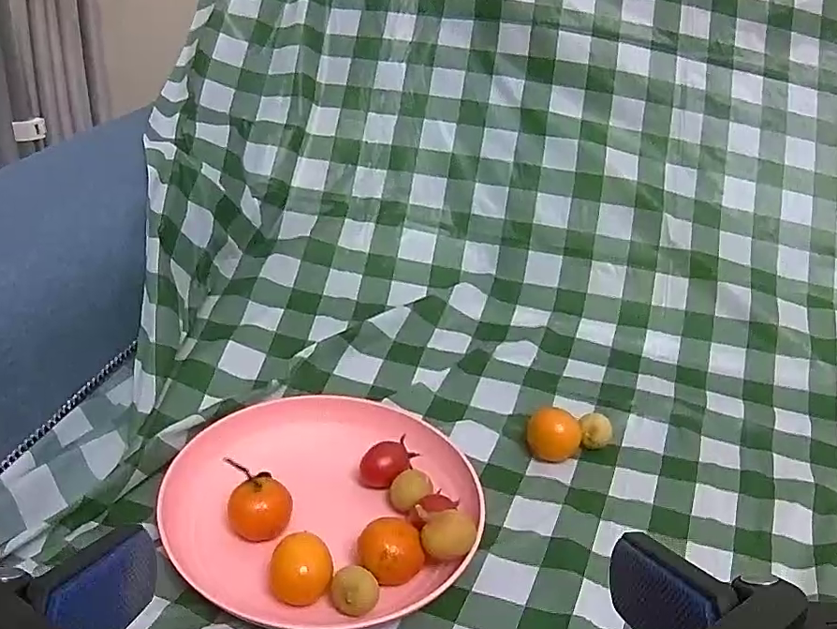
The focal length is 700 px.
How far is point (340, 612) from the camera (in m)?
0.368
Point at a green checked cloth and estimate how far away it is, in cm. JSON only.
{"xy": [778, 187], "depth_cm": 58.9}
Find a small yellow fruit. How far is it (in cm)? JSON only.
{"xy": [596, 428], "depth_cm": 49.4}
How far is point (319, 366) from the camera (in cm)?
56.0
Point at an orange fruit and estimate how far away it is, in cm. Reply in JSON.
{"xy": [389, 546], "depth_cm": 37.9}
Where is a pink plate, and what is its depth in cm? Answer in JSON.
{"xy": [310, 445], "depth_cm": 48.3}
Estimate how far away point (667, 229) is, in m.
0.612
